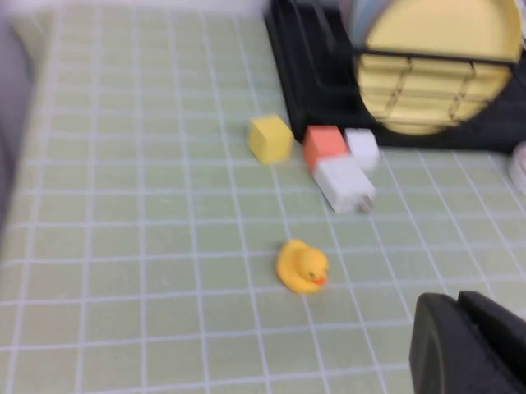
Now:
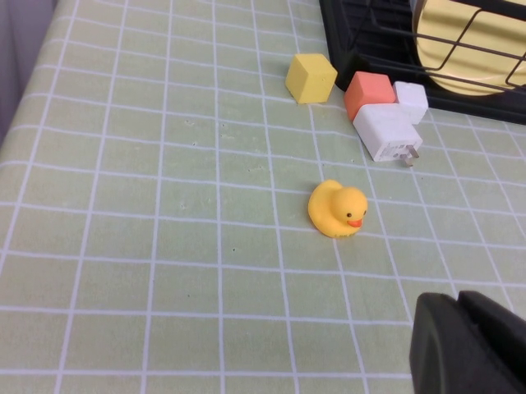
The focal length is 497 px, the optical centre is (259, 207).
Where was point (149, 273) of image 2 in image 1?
[141, 352]
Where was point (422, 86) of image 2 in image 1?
[370, 132]
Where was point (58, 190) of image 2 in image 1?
[53, 284]
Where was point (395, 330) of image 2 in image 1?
[363, 376]
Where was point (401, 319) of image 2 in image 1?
[368, 365]
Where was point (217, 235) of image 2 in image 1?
[198, 306]
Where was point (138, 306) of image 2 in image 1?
[134, 384]
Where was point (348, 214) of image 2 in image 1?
[311, 274]
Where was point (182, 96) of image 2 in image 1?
[155, 173]
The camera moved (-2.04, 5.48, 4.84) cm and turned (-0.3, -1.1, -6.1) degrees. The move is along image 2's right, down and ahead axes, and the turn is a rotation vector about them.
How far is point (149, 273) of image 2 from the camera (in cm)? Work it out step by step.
Match in image 1: (141, 352)
Lens distortion: small
Without the rotation = (141, 352) rotated by (0.3, 1.1, 6.1) degrees = (137, 336)
Parallax in y = 336 - 273 = 63 px
Pixels from centre = 336 - 207 = 129 px
Depth = (focal length * move down - pixels from centre * move ahead) / parallax = (497 * 5.48 - 129 * 4.84) / 63 = (2723.56 - 624.36) / 63 = 2099.2 / 63 = 33.3 cm
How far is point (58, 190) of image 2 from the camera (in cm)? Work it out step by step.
Match in image 1: (53, 284)
Lens distortion: small
Without the rotation = (53, 284) rotated by (0.3, 1.1, 6.1) degrees = (57, 259)
Parallax in y = 259 - 190 = 69 px
Pixels from centre = 259 - 207 = 52 px
Depth = (focal length * move down - pixels from centre * move ahead) / parallax = (497 * 5.48 - 52 * 4.84) / 69 = (2723.56 - 251.68) / 69 = 2471.88 / 69 = 35.8 cm
